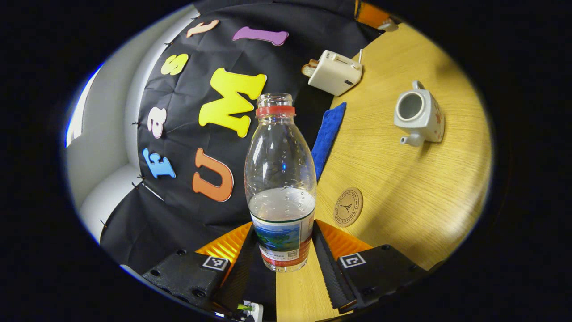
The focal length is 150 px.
distance from camera to the spot at pixel 163,184:
728 mm.
camera depth of the spot at pixel 267,63:
539 mm.
estimated depth of the spot at pixel 227,225:
773 mm.
est. distance the spot at pixel 175,139 to the spot at pixel 227,225:
680 mm.
more distant: the spot at pixel 388,141 or the spot at pixel 196,156:
The spot at pixel 196,156.
camera depth of the spot at pixel 175,139:
668 mm.
the spot at pixel 172,127 depth value:
641 mm.
